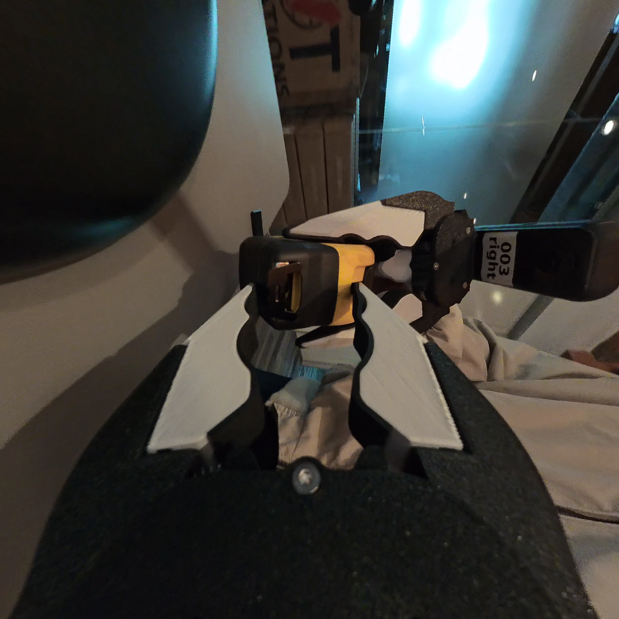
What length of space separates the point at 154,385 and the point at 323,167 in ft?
6.82

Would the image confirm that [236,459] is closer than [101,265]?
Yes

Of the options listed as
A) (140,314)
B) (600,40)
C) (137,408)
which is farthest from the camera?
(600,40)

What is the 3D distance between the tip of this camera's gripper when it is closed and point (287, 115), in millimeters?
2107

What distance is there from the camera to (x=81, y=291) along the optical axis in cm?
11.1

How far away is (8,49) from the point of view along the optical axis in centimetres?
6.1

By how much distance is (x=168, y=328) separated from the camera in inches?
6.39

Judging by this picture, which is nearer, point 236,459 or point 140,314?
point 236,459

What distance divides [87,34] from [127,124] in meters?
0.02

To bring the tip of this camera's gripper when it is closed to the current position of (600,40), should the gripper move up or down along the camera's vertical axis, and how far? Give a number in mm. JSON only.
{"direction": "up", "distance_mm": 1576}

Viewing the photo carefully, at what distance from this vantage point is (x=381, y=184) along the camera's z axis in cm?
237.0

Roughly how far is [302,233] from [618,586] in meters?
0.33

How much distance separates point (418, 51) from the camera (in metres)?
1.67

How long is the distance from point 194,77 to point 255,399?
0.472ft

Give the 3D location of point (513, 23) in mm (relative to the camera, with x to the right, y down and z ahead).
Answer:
(1186, -1668, 1512)

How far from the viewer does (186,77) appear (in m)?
0.11

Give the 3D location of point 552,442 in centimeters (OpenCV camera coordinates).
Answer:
(24.7, 13.6, 26.5)

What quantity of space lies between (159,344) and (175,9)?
15.5 centimetres

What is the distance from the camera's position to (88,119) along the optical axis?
78 mm

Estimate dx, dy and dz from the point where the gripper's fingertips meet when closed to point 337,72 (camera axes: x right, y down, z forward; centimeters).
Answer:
(16.2, -136.3, 135.6)

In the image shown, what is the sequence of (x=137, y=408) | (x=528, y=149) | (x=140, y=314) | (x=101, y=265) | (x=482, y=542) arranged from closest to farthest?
(x=482, y=542) → (x=137, y=408) → (x=101, y=265) → (x=140, y=314) → (x=528, y=149)

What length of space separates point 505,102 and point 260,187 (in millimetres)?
2450

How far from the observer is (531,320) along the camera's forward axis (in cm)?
238.9

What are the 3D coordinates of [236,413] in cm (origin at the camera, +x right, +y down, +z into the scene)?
(-1.9, 2.7, 6.8)

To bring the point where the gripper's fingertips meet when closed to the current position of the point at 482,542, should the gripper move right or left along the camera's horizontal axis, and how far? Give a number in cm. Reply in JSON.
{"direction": "right", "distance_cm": 2.9}

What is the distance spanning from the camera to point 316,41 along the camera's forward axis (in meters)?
1.42

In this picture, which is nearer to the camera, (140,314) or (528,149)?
(140,314)
